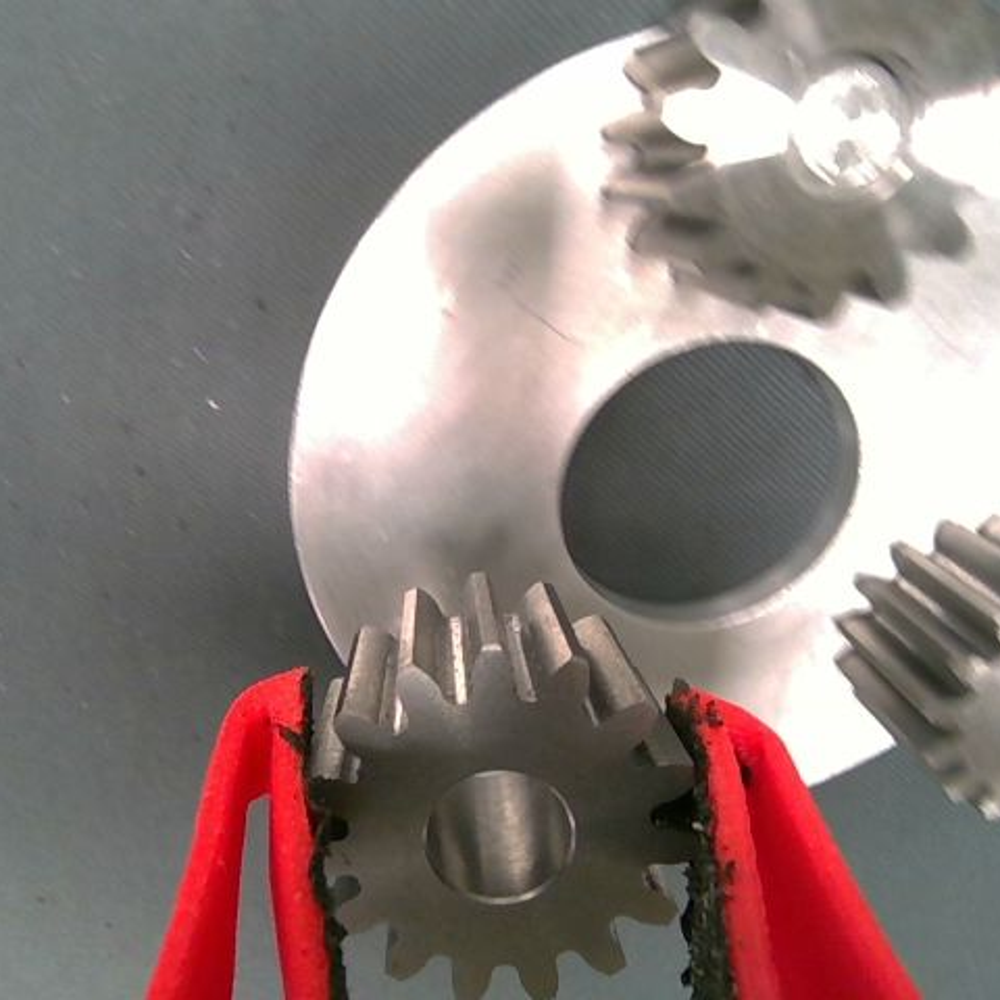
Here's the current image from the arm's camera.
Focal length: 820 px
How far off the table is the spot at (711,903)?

8.0 cm

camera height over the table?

13.0 cm

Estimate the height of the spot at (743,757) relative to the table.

6.7 cm

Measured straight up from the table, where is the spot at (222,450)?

0.0 cm

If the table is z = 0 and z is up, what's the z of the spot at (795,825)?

7.6 cm

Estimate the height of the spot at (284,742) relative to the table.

6.5 cm

